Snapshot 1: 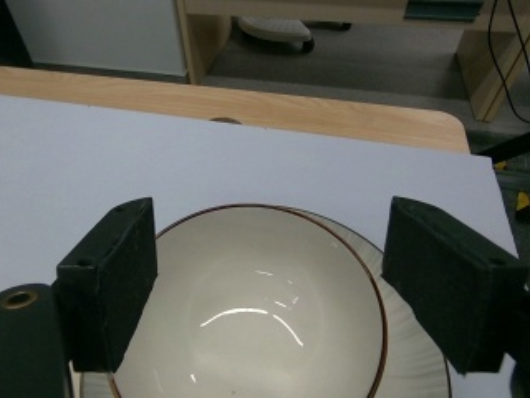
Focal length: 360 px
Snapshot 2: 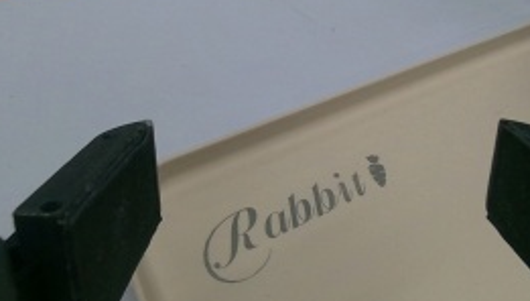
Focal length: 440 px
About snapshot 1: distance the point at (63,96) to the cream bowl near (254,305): 37.9 cm
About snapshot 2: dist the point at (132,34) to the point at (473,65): 23.7 cm
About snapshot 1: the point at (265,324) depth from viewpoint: 21.2 cm
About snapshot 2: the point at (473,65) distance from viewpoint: 28.5 cm
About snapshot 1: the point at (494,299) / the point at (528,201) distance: 130.0 cm
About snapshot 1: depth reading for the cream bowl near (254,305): 21.7 cm
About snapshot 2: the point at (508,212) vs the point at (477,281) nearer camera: the point at (508,212)
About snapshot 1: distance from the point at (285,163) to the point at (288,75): 136.0 cm
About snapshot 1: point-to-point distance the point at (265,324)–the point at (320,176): 14.0 cm
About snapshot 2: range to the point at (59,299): 7.0 cm
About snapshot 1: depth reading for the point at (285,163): 31.7 cm
